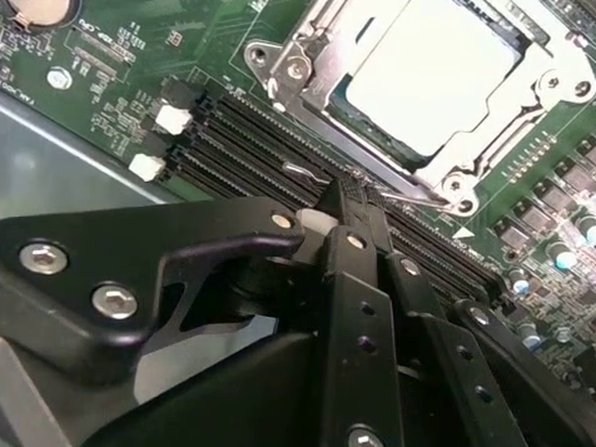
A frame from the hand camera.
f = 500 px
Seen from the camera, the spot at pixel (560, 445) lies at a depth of 0.089 m.
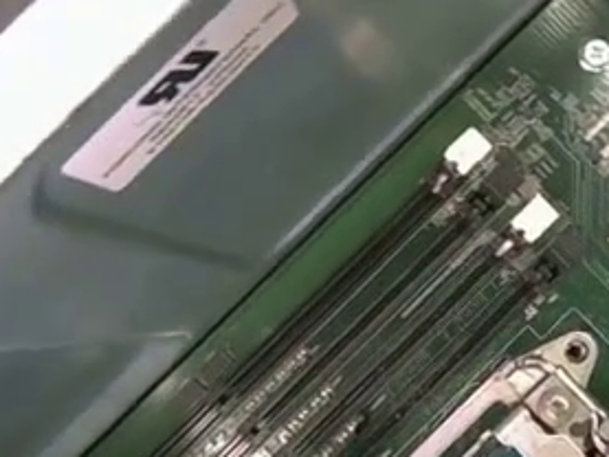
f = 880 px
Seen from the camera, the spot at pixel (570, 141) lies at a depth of 0.201 m.
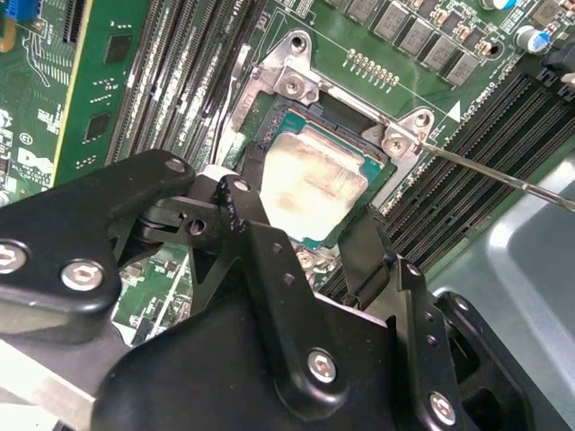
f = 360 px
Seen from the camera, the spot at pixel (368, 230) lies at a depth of 0.140 m.
